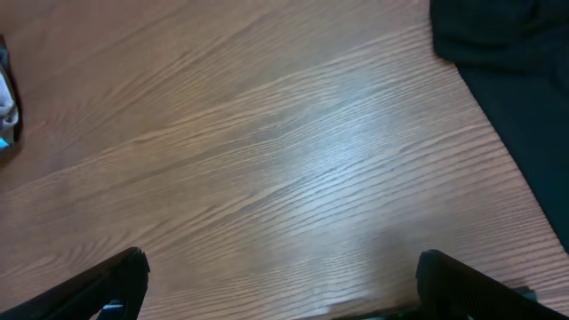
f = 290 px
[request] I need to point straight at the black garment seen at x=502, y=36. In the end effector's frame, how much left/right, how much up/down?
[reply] You'd move 26 cm to the right and 6 cm up.
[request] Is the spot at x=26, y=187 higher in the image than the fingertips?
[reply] Yes.
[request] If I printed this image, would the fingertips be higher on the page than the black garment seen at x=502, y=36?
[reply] No.
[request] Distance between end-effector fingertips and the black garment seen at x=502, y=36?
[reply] The gap is 41 cm.
